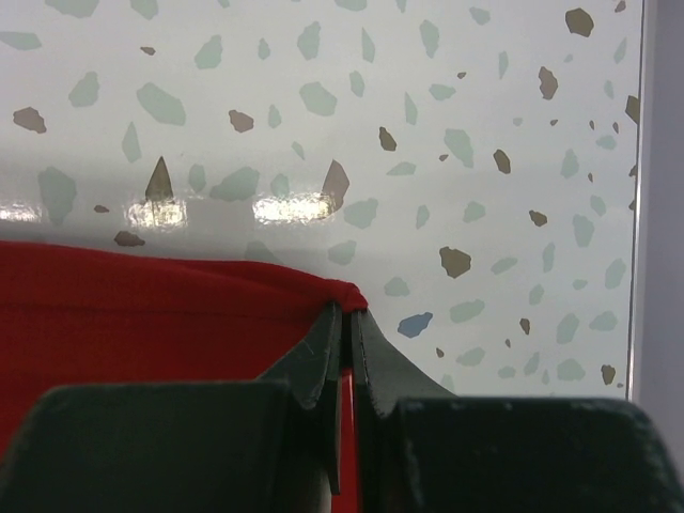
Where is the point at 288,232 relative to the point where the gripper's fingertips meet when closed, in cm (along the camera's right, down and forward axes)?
(-2.7, -3.2, 4.2)

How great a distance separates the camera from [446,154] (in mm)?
210

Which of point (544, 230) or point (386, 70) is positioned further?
point (544, 230)

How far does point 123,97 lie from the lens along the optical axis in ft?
0.547

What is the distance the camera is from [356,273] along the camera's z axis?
203 mm

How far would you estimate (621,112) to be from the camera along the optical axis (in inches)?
9.44

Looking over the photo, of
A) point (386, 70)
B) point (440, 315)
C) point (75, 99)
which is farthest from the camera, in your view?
point (440, 315)

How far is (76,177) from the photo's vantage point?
0.165 m

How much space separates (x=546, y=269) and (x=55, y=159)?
0.241m

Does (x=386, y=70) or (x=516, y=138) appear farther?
(x=516, y=138)

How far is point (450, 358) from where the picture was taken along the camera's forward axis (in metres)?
0.223

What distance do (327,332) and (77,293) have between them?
0.382ft

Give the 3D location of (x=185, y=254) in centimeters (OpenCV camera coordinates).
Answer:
(-7.1, -0.4, 17.9)

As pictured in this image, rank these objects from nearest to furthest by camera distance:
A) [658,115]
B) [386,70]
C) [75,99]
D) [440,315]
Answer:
[75,99]
[386,70]
[440,315]
[658,115]

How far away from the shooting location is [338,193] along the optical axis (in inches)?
7.73

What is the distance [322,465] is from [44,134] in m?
0.172

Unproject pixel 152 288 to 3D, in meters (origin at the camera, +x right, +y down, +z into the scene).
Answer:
(-0.081, 0.010, 0.172)

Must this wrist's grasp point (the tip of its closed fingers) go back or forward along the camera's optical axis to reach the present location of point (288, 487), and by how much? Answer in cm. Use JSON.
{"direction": "back", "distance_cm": 10.7}

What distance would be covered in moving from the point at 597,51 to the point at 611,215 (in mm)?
92

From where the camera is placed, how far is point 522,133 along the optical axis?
22.2 cm

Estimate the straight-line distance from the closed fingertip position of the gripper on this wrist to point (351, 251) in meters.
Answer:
0.057

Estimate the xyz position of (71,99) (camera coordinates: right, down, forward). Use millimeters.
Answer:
(-109, -64, 162)

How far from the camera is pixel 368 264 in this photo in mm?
204

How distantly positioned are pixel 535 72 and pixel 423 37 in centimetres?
6.6

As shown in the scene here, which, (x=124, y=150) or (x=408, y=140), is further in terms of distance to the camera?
(x=408, y=140)

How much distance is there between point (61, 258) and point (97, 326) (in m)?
0.030

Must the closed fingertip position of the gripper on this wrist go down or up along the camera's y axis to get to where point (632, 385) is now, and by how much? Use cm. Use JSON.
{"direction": "down", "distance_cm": 6.2}
